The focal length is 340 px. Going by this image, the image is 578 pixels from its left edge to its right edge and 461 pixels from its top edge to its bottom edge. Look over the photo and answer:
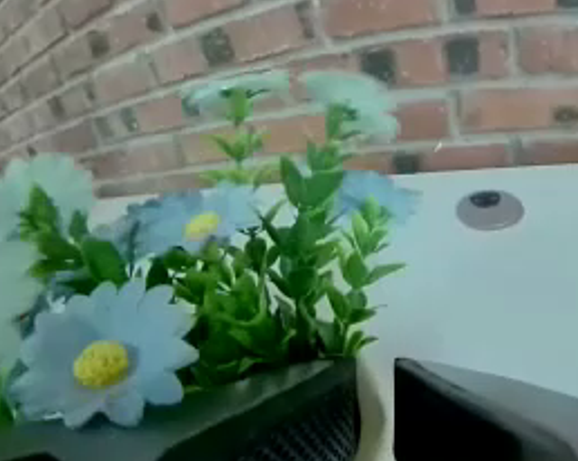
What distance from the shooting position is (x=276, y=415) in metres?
0.08

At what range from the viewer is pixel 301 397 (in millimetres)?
90

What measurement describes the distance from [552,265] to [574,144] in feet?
0.58

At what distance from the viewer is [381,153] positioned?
1.201 ft

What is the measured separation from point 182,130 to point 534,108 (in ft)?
1.42

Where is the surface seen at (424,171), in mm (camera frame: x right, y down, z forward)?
(153, -68, 359)

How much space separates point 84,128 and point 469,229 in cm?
59.1

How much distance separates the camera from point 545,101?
25.3 centimetres

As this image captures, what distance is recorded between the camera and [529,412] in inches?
2.41

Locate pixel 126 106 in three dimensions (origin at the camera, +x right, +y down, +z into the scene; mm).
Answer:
(-239, -171, 467)

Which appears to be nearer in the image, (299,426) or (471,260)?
(299,426)

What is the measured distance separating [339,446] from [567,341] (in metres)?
0.15

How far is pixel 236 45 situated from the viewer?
0.35 meters

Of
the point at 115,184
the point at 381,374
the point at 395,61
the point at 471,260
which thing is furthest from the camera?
the point at 115,184

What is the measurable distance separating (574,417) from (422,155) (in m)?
0.33

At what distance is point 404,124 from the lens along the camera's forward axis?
1.089 feet

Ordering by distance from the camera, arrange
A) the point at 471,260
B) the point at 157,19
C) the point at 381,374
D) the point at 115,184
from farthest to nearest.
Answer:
the point at 115,184 → the point at 157,19 → the point at 471,260 → the point at 381,374

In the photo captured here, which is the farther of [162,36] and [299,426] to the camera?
[162,36]

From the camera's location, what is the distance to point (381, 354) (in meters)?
0.20

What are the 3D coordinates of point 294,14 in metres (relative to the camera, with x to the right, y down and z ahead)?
(-0.003, -0.213, 0.301)

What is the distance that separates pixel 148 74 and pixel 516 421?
491 mm

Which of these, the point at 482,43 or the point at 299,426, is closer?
the point at 299,426

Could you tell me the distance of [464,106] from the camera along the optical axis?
0.960 feet
